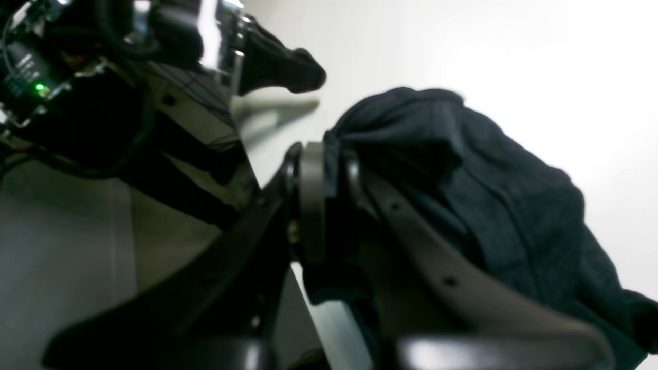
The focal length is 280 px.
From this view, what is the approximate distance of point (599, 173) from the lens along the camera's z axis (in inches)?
7.91

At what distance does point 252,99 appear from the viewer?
354 mm

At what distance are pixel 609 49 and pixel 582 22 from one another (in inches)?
1.35

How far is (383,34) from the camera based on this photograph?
316mm

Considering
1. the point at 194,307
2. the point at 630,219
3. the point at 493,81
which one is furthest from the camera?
the point at 493,81

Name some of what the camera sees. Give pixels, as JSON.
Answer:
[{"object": "T-shirt", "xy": [462, 195]}]

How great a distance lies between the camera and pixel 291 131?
1.044 ft

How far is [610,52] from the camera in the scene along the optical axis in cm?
22.1

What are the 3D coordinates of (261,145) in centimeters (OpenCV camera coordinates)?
(-7.9, -4.7, 32.7)

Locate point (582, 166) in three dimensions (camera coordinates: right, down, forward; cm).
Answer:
(18.6, -1.4, 20.6)

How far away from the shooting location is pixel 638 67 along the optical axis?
0.211 meters

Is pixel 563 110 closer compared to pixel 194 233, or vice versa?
pixel 563 110

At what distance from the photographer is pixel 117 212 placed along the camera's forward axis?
1.503 meters

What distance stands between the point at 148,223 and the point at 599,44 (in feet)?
5.830

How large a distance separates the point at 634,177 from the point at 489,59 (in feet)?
0.471

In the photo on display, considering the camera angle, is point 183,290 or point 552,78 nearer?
point 183,290

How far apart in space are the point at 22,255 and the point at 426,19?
5.076ft

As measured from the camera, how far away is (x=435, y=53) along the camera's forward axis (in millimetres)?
284
